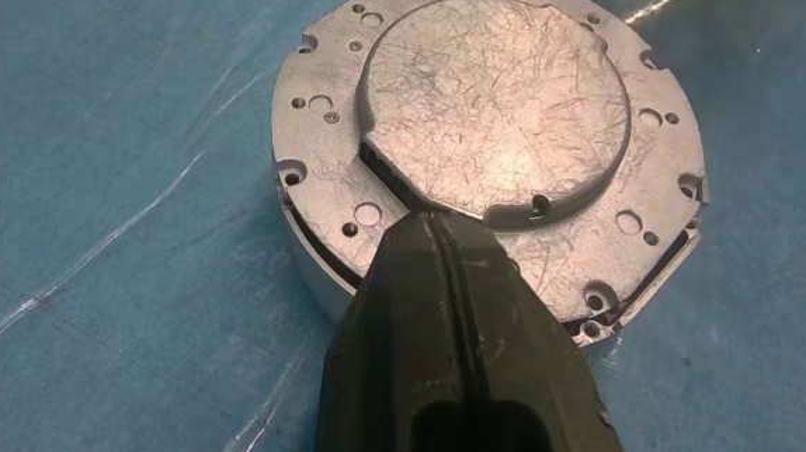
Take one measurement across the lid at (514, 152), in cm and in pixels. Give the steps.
Physical span ≈ 9.1 cm
Endpoints: (273, 126), (703, 173)
Apparent span = √((703 - 273)² + (173 - 126)²) = 433 px
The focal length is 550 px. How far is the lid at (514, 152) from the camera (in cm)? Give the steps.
Depth = focal length · physical span / apparent span = 550 · 9.1 / 433 = 11.6 cm
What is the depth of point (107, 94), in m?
0.169
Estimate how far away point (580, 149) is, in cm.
11.0
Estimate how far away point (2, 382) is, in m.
0.117
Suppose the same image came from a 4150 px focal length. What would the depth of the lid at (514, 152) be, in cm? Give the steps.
Depth = focal length · physical span / apparent span = 4150 · 9.1 / 433 = 87.2 cm
